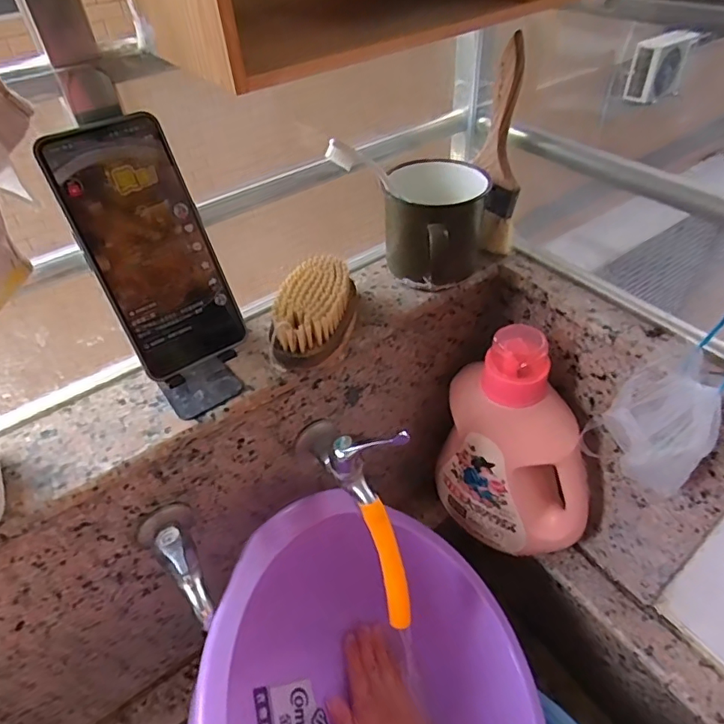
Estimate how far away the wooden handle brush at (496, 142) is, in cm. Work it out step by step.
Edges: (512, 36), (503, 256)
Physical size parallel to the image plane ≈ 20.7 cm
Size in pixels = √((512 − 503)² + (256 − 36)²) = 220 px
Focal length ≈ 520 px
Depth = focal length × physical size / size in pixels = 520 × 20.7 / 220 = 48.9 cm
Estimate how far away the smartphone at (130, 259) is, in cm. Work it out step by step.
Edges: (85, 126), (201, 360)
Physical size parallel to the image plane ≈ 17.5 cm
Size in pixels = √((201 − 85)² + (360 − 126)²) = 261 px
Depth = focal length × physical size / size in pixels = 520 × 17.5 / 261 = 34.9 cm
